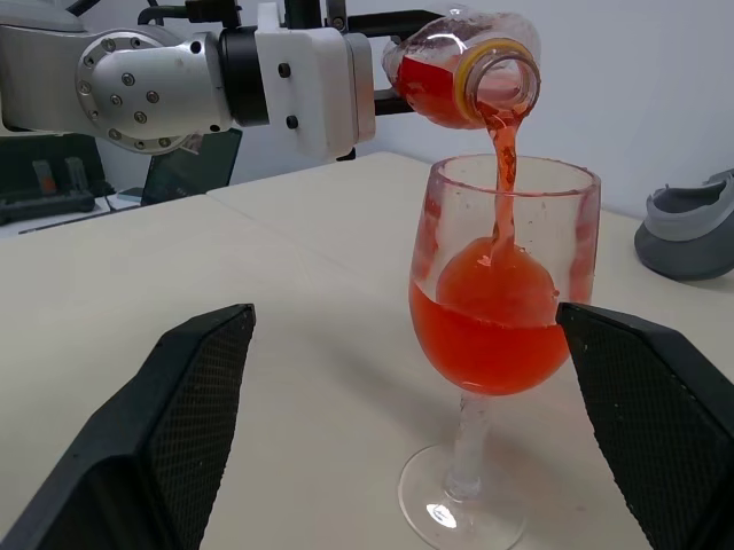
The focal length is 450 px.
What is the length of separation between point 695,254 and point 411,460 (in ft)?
1.009

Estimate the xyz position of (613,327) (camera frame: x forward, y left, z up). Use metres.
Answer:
(0.082, -0.046, -0.010)

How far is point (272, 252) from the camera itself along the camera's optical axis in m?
0.468

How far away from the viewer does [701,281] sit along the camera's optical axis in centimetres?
39.7

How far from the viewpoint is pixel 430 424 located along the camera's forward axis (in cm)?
26.3

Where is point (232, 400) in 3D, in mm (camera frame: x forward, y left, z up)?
(85, 24, -24)

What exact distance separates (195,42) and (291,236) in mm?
303

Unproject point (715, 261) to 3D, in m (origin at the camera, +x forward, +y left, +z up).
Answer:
(0.369, -0.292, 0.010)

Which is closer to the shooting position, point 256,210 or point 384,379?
point 384,379

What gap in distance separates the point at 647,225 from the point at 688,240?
46 millimetres

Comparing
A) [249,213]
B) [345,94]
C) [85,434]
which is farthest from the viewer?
[249,213]

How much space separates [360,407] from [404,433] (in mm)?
32

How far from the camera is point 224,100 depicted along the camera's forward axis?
21.2cm

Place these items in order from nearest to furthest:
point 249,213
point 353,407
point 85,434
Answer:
1. point 85,434
2. point 353,407
3. point 249,213

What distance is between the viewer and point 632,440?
7.5cm

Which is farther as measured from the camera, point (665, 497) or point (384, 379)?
point (384, 379)

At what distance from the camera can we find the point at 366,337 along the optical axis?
0.334 metres

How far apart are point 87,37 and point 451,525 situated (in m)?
0.277

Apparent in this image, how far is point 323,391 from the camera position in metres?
0.288

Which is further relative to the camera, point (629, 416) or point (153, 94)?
point (153, 94)

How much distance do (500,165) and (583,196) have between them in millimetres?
38

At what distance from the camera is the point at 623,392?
0.257ft

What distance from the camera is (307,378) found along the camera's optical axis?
29.8 cm
